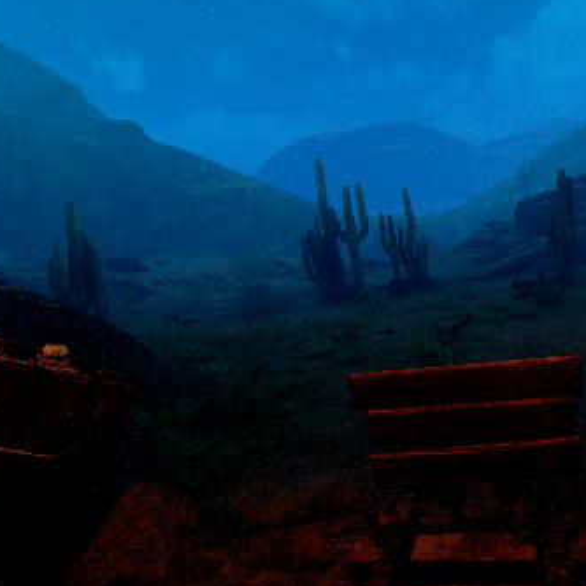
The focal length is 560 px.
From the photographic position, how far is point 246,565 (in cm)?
307

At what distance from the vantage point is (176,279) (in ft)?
112

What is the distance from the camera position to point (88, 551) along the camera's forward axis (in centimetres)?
309

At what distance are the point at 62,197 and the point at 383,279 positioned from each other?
32.8 metres

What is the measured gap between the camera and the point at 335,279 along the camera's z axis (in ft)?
75.1

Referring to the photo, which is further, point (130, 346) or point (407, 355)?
point (407, 355)

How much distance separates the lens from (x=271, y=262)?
3752 centimetres

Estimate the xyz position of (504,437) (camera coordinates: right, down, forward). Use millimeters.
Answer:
(1079, 742, 2690)

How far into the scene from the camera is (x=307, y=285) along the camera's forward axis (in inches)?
1230

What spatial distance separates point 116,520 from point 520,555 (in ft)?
7.02

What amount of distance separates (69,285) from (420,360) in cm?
1346

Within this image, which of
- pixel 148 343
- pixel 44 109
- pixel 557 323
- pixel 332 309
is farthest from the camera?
pixel 44 109

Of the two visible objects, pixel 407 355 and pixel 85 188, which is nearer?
pixel 407 355

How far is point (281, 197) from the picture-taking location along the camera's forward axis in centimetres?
6145

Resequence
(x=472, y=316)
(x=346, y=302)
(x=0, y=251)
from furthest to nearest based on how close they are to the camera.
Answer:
(x=0, y=251)
(x=346, y=302)
(x=472, y=316)

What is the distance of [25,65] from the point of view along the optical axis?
3423 inches

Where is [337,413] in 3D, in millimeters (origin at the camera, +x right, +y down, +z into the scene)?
(575, 1474, 6793)

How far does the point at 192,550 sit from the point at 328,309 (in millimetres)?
16058

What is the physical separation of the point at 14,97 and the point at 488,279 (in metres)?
72.7

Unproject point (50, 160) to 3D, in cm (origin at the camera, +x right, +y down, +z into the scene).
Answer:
(-2069, -1150, 5491)

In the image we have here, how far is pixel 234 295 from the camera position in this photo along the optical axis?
31547mm

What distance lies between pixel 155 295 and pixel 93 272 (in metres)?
12.1
